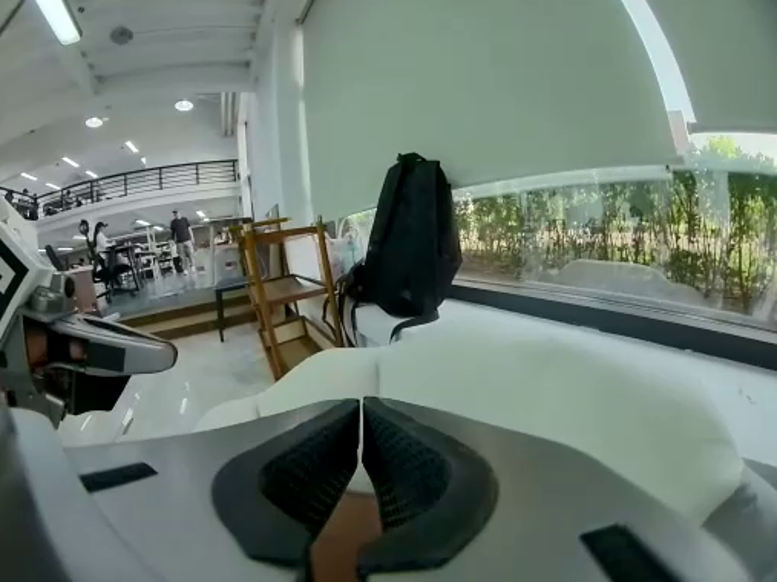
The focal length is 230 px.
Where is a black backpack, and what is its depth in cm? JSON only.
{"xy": [413, 256], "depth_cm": 61.1}
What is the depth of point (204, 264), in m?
2.273
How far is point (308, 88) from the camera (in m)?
1.279
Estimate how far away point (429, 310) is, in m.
0.603
